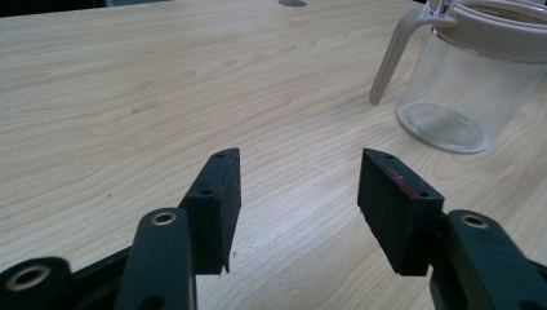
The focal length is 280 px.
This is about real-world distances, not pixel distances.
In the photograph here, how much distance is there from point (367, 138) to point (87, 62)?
0.279m

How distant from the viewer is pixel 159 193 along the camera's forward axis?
0.169 m

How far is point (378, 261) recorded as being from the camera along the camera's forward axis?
0.147 meters

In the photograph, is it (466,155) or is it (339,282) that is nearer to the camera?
(339,282)

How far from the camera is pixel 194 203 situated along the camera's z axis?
7.2 cm

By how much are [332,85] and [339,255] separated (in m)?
0.181

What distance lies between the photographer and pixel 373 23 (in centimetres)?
43.4

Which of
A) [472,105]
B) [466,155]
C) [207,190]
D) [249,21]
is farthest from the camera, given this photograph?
[249,21]

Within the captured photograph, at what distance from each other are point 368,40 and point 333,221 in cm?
30.6

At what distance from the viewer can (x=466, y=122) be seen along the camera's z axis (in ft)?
0.652

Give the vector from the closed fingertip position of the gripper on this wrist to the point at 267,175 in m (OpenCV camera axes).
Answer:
(-0.014, 0.006, 0.073)

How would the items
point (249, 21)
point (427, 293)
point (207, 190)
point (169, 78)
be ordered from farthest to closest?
point (249, 21)
point (169, 78)
point (427, 293)
point (207, 190)

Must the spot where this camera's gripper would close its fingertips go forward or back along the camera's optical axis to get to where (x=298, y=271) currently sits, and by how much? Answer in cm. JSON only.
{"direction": "forward", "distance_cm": 2.6}

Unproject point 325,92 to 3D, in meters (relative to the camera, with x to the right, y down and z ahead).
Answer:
(0.050, -0.061, 0.270)

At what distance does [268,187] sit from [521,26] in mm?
170

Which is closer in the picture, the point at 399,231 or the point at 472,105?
the point at 399,231

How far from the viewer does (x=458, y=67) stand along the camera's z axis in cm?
18.4

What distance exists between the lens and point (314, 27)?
401mm

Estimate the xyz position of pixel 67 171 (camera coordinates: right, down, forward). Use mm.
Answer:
(-130, 10, 175)

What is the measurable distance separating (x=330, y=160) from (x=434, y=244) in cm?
13.2

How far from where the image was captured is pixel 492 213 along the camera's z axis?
175 millimetres

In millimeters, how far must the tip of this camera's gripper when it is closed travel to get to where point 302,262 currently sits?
56

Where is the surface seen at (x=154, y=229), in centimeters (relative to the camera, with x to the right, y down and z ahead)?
(-2.7, 1.7, 6.3)

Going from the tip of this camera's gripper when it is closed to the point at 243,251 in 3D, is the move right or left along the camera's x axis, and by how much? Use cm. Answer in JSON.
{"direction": "left", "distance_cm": 2.6}

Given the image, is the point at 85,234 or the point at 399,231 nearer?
the point at 399,231

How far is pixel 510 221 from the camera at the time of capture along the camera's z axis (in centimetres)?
17.2

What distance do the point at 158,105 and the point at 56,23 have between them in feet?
0.763
